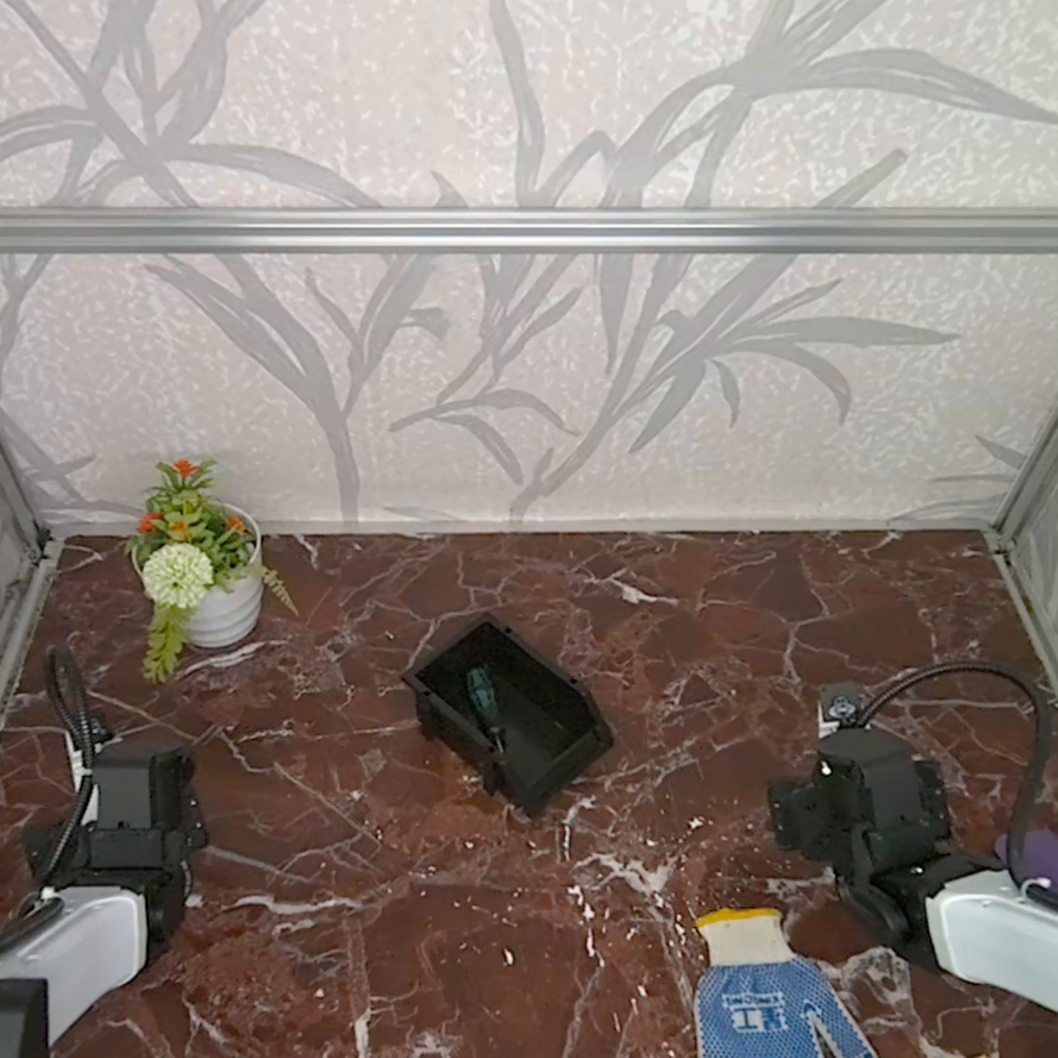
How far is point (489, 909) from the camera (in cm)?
93.7
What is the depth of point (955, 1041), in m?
0.858
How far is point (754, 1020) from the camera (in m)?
0.864
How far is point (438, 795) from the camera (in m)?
1.007
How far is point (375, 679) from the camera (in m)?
1.102
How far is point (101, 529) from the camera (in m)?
1.261
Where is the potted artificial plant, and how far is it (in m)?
(194, 555), 0.990 m
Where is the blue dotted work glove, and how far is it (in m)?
(767, 1022), 0.863 m
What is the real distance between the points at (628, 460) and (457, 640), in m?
0.334
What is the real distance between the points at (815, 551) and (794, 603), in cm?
8.9
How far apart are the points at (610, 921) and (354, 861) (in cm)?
24.2
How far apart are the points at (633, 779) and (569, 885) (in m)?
0.131
